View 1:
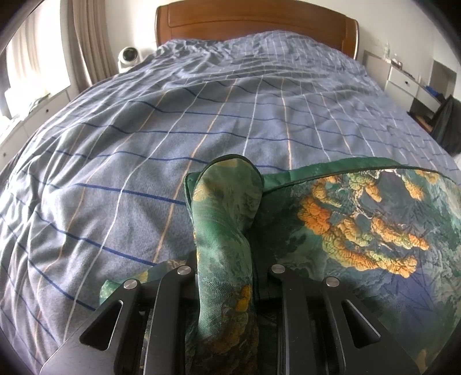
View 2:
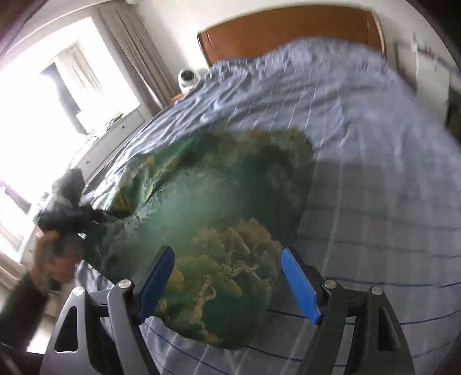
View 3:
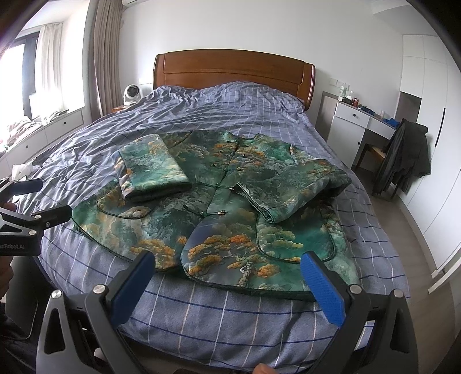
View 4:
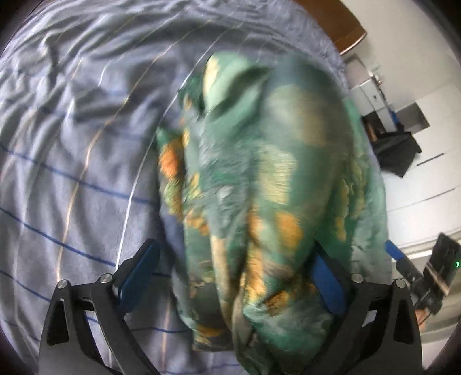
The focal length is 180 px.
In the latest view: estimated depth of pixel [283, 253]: 7.4 cm.
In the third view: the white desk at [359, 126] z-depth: 131.7 cm.
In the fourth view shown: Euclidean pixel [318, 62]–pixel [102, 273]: 111.4 cm.
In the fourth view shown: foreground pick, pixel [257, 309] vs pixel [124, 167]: Pixel [257, 309].
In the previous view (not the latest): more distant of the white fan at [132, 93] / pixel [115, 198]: The white fan at [132, 93].
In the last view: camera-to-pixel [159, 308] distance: 10.4 cm.
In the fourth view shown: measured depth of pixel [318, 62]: 68.8 cm.
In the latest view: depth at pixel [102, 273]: 9.0 cm.
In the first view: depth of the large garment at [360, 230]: 10.9 cm.
